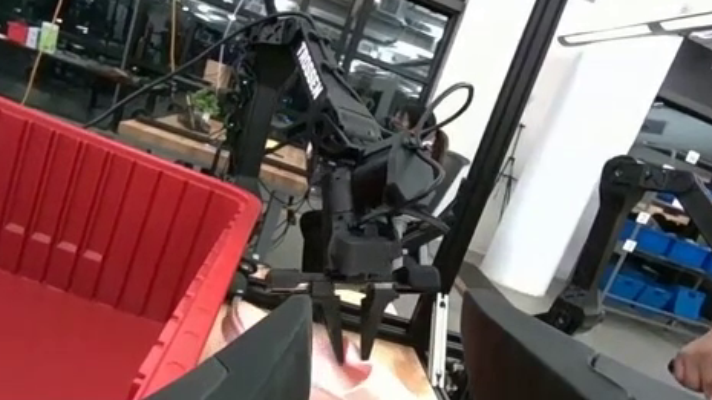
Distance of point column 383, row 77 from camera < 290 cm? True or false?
False.

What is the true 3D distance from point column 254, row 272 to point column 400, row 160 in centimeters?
46 cm.

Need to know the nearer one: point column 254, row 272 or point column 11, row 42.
Point column 254, row 272.

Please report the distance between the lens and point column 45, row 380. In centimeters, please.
46 cm.

